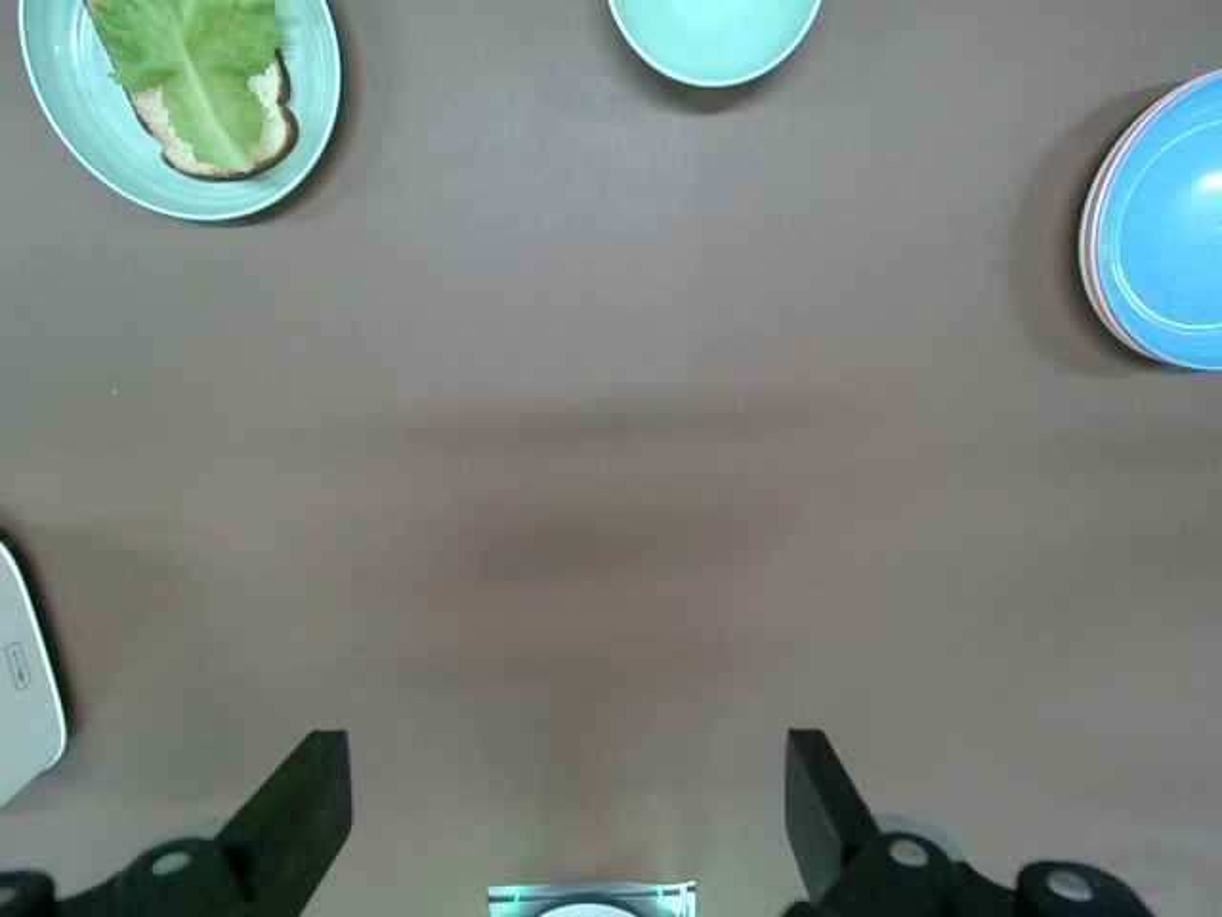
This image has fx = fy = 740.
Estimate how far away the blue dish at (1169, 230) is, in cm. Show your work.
Actual span ≈ 16.6 cm
Edge pixels: (1150, 107), (1150, 358)
Span in the image = 358 − 107 = 251 px
Depth = focal length × actual span ÷ span in the image = 740 × 16.6 ÷ 251 = 48.9 cm
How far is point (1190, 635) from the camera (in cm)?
61.7
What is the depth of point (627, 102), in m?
0.501
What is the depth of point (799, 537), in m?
0.588
